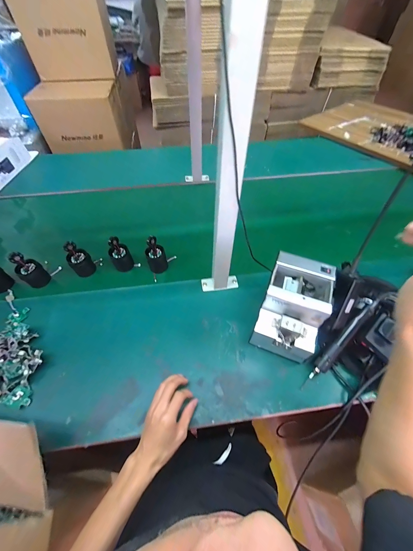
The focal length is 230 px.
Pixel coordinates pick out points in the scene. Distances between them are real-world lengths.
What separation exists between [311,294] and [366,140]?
1.042 meters

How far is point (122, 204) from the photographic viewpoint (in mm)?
1018

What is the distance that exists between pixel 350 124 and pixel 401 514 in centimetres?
152.3

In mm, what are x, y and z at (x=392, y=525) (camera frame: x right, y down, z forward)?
(195, 263, 237)

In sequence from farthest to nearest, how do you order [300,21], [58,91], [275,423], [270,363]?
[58,91]
[300,21]
[275,423]
[270,363]

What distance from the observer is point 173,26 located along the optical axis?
1076mm

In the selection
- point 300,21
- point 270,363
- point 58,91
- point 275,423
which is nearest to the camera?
point 270,363

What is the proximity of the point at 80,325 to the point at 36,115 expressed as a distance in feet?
4.886

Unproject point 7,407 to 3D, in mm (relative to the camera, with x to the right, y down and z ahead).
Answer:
(-401, 268, 456)

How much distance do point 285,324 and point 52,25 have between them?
1.938 m

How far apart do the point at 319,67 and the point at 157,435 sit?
72.22 inches

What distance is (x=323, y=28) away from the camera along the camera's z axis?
44.95 inches

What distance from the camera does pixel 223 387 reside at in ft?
1.573

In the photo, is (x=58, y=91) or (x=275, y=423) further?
(x=58, y=91)

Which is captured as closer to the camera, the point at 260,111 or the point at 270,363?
the point at 270,363

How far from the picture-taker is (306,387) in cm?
47.5

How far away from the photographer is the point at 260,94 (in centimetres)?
134.5

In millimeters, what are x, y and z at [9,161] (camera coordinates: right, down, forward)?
(-814, -471, 938)

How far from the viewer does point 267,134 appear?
151.7 cm

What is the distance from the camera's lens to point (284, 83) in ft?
4.315

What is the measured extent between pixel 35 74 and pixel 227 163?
1811 millimetres

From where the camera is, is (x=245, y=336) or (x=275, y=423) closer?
(x=245, y=336)

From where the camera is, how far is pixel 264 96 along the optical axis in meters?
1.360
